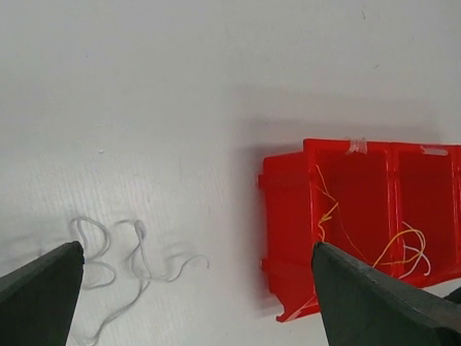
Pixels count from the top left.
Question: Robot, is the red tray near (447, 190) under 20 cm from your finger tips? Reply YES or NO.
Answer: NO.

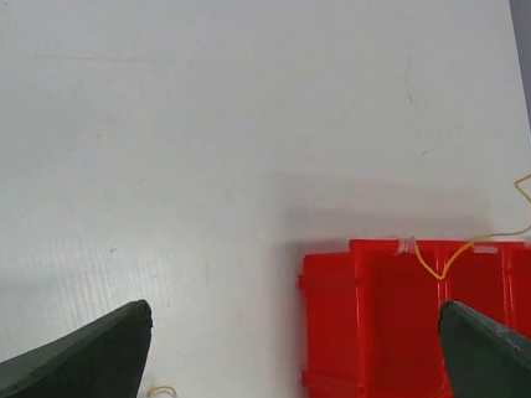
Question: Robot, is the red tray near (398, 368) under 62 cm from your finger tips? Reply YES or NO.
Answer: YES.

